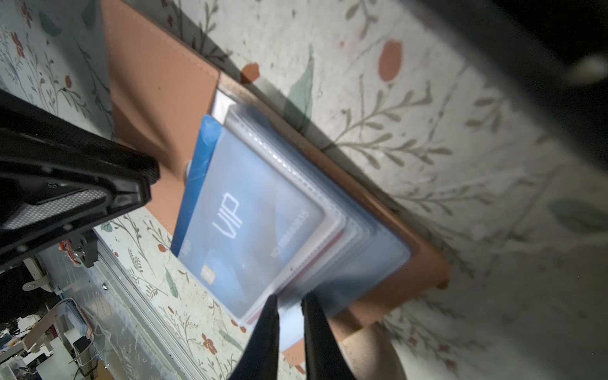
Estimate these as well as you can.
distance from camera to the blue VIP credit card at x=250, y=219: 9 centimeters.
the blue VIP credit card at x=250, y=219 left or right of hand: Left.
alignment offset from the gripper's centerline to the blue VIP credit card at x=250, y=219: 2 centimeters to the left, 4 centimeters up.
